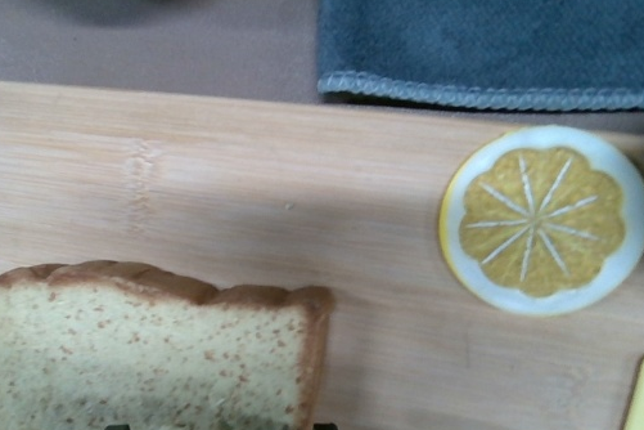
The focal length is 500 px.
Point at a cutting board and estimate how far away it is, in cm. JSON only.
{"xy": [490, 403], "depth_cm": 16.9}
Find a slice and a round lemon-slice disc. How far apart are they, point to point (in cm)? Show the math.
Slice: at (81, 348), depth ≈ 18.8 cm
Round lemon-slice disc: at (544, 225), depth ≈ 15.2 cm
Offset in the image plane ≈ 16.0 cm
Depth offset = 18.8 - 15.2 = 3.6 cm
Distance = sqrt(offset in the image plane^2 + depth offset^2) = sqrt(16.0^2 + 3.6^2) = 16.4 cm
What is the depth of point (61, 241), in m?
0.202
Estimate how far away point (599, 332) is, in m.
0.156
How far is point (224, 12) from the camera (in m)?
0.178
